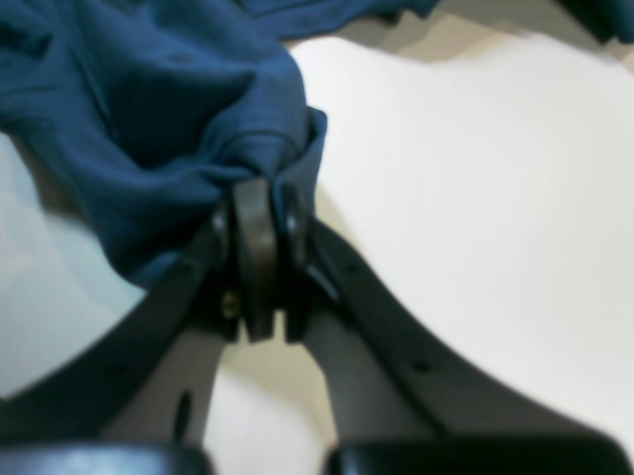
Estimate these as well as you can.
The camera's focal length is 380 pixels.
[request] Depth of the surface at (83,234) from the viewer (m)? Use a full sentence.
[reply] The surface at (83,234) appears at a camera distance of 0.180 meters.
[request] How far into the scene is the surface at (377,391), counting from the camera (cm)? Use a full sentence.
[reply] The distance from the camera to the surface at (377,391) is 6.3 centimeters.
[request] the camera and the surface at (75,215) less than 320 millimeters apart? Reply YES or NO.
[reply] YES.
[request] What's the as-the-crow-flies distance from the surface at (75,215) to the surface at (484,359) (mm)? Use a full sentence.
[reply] Measured in 3D, the distance from the surface at (75,215) to the surface at (484,359) is 207 millimeters.
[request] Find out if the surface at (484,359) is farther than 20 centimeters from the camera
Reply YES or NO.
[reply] NO.
